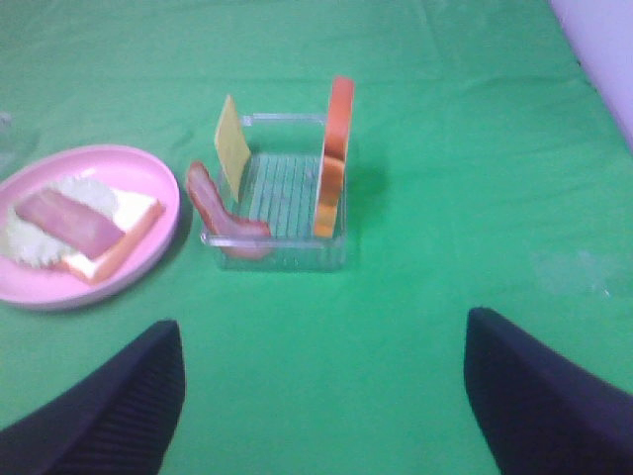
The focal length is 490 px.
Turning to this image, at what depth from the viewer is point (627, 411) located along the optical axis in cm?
7.3

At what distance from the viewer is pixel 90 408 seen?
78mm

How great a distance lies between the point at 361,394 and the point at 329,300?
0.091m

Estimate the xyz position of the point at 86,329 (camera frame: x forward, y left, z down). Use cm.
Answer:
(43.9, 20.2, 9.6)

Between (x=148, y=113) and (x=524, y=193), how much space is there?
48.0cm

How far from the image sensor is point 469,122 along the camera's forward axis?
0.626m

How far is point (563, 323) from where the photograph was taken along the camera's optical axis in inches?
16.65

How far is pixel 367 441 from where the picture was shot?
1.189ft

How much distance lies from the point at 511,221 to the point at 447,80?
271mm

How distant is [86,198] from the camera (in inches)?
20.50

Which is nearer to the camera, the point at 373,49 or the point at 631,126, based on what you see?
the point at 631,126

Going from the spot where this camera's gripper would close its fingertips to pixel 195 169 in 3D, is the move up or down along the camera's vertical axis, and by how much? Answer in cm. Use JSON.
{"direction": "up", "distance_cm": 7.6}

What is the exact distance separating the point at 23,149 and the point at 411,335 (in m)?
0.520

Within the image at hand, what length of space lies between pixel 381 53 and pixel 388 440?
0.571m

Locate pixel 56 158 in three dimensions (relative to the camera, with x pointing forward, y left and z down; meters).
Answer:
(0.564, 0.293, -0.069)

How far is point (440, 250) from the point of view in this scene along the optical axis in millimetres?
483

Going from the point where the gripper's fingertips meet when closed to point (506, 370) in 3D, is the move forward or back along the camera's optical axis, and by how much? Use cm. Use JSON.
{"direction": "back", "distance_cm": 2.3}

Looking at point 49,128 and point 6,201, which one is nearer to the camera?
point 6,201

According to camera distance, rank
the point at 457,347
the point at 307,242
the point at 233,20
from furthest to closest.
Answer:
the point at 233,20, the point at 307,242, the point at 457,347

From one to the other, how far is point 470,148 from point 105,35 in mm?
623

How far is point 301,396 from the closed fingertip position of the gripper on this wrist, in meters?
0.288

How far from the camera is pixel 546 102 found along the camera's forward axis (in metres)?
0.648

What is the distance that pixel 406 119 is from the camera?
63.6cm

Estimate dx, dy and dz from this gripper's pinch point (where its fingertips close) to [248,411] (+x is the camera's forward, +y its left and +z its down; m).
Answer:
(0.262, 0.052, 0.116)

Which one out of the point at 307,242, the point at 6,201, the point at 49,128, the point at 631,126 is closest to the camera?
the point at 307,242

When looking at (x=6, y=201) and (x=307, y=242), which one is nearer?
(x=307, y=242)

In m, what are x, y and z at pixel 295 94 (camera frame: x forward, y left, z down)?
(0.685, 0.030, -0.174)
